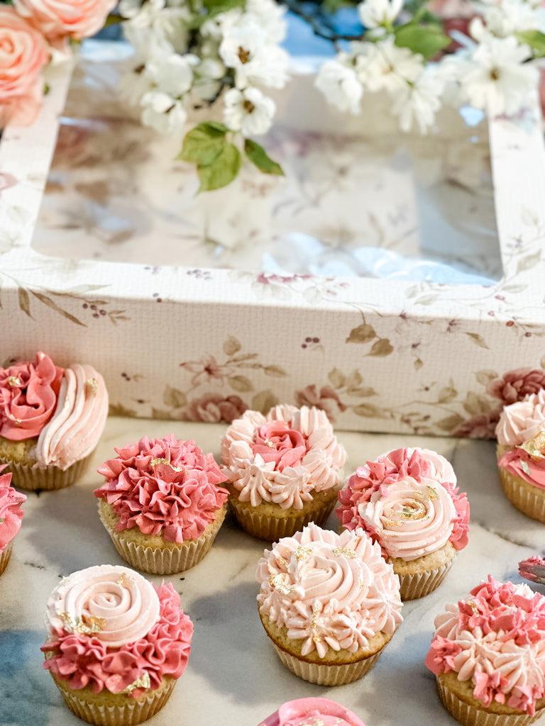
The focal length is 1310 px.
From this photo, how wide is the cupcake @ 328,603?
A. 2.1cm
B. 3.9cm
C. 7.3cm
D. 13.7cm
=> C. 7.3cm
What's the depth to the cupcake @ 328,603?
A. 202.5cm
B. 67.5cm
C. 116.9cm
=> B. 67.5cm
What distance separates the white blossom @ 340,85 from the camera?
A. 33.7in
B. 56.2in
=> A. 33.7in
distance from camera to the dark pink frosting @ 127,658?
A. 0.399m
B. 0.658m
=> B. 0.658m
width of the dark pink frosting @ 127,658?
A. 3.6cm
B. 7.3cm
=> B. 7.3cm
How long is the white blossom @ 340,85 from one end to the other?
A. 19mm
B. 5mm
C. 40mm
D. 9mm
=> C. 40mm
